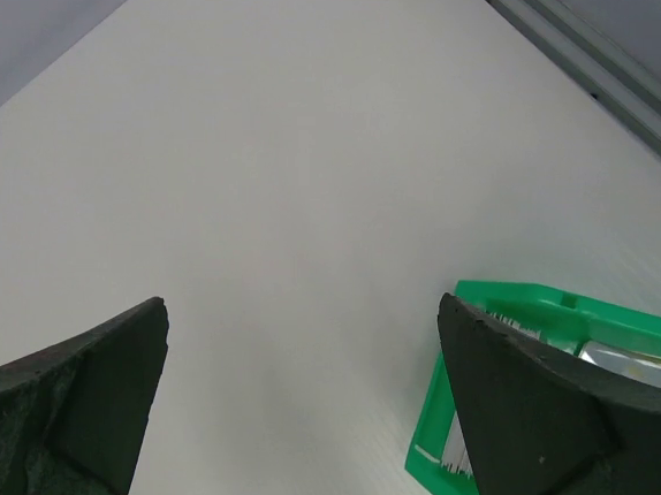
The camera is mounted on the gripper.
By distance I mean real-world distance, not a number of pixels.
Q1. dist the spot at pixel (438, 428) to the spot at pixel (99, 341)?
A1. ~21.1 cm

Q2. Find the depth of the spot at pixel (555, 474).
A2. ~8.2 cm

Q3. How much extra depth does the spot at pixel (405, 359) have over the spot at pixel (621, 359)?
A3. ~4.7 cm

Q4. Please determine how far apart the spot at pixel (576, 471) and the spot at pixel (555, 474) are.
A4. ~0.7 cm

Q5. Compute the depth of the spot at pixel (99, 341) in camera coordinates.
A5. ~10.0 cm

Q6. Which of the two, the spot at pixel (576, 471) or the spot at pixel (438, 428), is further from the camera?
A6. The spot at pixel (438, 428)

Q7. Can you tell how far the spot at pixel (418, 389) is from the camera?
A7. ~30.7 cm

